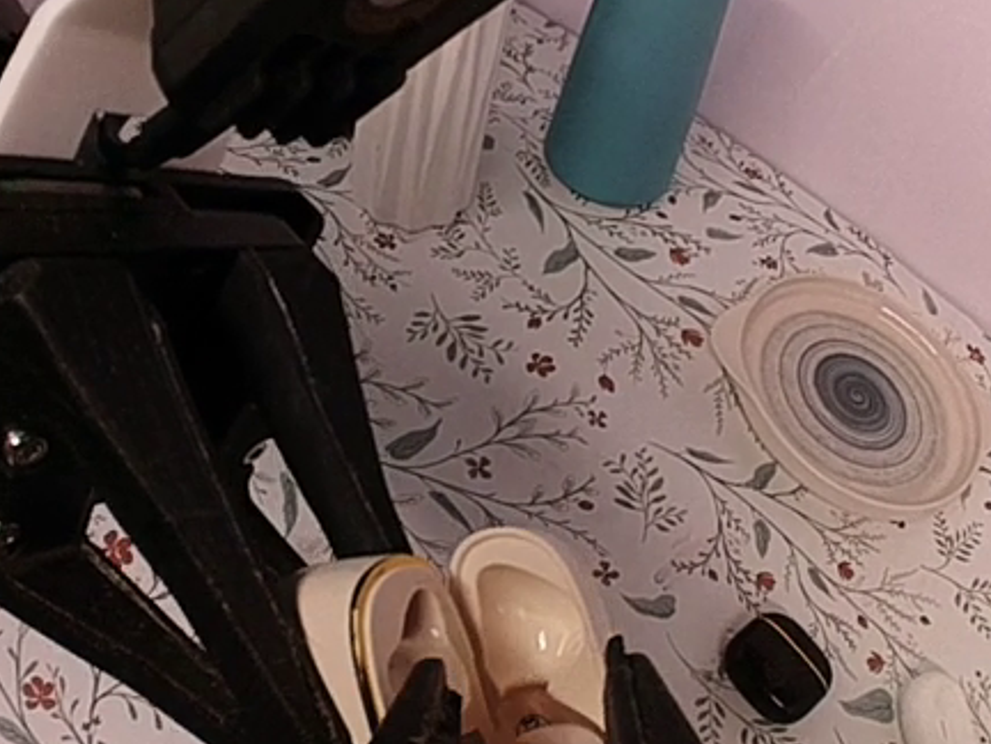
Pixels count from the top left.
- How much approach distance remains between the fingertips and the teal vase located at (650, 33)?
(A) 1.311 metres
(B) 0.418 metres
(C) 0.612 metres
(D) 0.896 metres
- B
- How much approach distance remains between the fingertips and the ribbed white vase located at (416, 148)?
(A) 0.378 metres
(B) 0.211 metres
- A
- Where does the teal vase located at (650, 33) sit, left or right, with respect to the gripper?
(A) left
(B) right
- B
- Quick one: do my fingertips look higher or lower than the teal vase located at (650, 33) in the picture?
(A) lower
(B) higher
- A
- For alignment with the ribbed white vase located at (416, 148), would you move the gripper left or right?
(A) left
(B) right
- A
